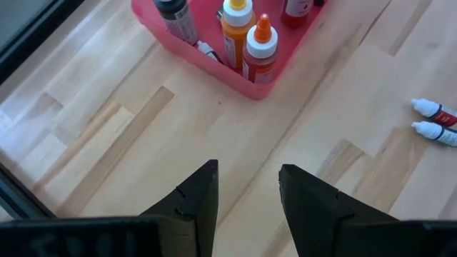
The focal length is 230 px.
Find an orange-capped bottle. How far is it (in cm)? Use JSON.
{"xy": [259, 53], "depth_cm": 20.3}
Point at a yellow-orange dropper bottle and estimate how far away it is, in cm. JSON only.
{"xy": [238, 16], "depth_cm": 20.7}
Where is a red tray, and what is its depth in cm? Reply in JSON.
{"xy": [251, 89], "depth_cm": 24.9}
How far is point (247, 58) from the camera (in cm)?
21.7
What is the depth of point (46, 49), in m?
0.323
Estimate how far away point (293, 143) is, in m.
0.275
